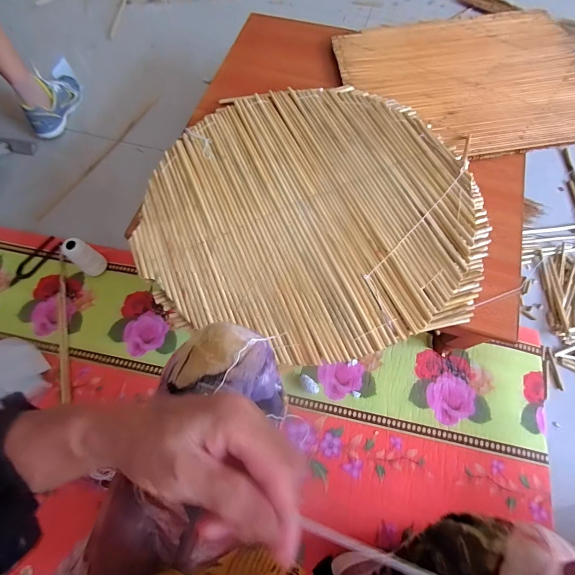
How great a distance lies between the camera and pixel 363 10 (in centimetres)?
115.6

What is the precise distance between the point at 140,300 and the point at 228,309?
13.72 inches

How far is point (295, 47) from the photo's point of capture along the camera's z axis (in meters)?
0.74

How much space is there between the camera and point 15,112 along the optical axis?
110.0 centimetres

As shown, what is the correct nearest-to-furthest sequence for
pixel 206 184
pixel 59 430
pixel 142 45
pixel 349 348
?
pixel 59 430, pixel 349 348, pixel 206 184, pixel 142 45

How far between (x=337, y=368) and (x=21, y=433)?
574 millimetres

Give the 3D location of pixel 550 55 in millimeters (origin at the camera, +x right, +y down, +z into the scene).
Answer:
(580, -513, 720)

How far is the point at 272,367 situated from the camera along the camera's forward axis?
310 millimetres

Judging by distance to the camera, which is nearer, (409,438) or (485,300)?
(485,300)

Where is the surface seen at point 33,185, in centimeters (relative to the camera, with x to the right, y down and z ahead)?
(-69.8, -28.1, 89.7)

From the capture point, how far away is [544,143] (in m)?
0.64

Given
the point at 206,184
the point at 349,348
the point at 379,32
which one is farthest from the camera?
the point at 379,32

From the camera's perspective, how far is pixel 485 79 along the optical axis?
27.47 inches

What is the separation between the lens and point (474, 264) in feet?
1.77

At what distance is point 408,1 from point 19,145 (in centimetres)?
134.3

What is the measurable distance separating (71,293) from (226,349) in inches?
25.86

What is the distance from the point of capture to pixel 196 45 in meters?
1.19

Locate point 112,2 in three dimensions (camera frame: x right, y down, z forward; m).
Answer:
(-0.623, -1.016, 1.161)

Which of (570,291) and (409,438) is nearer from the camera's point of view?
(409,438)

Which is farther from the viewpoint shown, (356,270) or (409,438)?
(409,438)

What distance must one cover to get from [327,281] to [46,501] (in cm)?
67.1

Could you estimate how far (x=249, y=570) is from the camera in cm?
32.0

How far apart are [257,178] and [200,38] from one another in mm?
951
